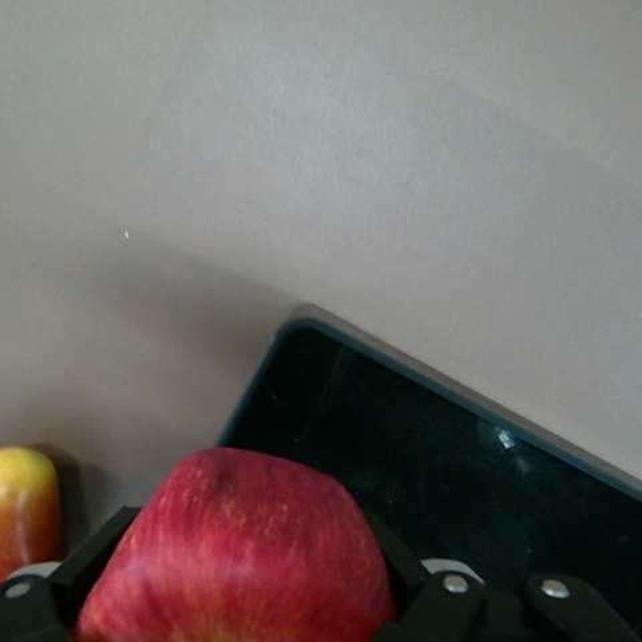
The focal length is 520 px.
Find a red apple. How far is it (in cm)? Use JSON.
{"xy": [238, 528], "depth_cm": 9.5}
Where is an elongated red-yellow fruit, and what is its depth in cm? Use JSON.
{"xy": [6, 516], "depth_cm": 29.0}
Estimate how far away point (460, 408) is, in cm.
30.8
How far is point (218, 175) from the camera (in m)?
0.29
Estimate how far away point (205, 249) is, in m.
0.30
